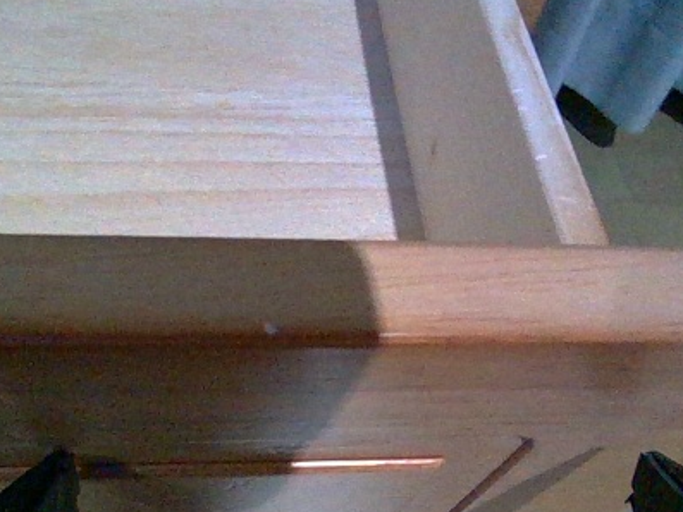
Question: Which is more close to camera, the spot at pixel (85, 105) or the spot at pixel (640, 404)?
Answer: spot at pixel (640, 404)

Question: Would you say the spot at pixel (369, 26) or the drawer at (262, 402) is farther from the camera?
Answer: spot at pixel (369, 26)

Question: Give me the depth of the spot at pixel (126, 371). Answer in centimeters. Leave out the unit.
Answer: 7.8

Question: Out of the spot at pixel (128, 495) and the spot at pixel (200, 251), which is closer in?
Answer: spot at pixel (200, 251)

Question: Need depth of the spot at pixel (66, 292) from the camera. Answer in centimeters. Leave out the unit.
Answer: 7.2

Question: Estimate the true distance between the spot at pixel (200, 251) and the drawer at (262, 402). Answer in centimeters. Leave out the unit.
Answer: 2.2

